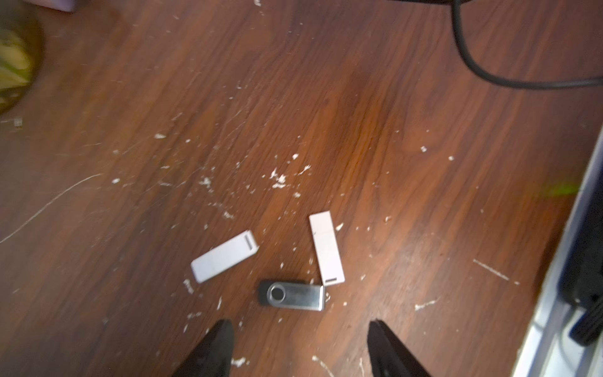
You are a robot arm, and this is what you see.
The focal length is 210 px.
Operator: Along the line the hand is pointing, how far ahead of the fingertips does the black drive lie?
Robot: Approx. 5.9 cm.
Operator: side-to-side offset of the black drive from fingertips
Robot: Left 0.6 cm.
